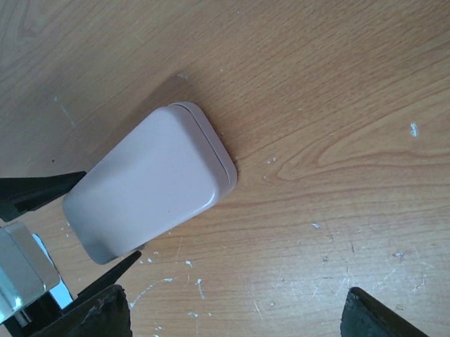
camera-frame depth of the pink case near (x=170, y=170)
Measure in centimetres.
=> Looks like 19.7 cm.
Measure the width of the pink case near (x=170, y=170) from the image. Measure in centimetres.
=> 6.7 cm, roughly.
